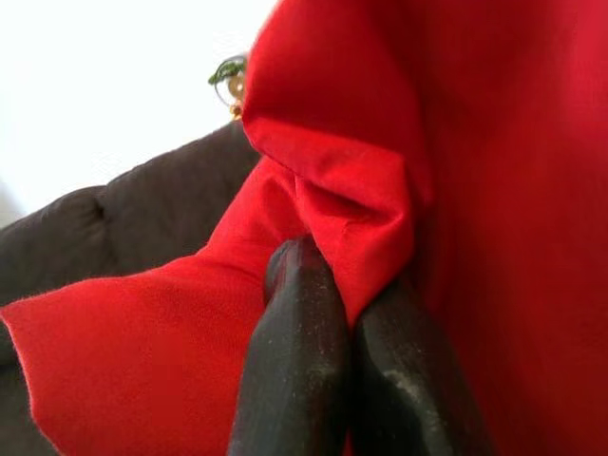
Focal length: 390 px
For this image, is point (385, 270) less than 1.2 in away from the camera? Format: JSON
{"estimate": false}
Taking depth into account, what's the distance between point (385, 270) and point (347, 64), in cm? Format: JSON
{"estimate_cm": 3.8}
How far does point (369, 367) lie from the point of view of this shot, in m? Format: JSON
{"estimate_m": 0.056}
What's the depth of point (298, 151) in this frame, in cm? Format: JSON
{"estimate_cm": 7.6}
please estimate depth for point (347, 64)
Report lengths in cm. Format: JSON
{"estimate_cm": 7.1}
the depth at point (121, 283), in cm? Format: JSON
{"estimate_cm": 10.3}
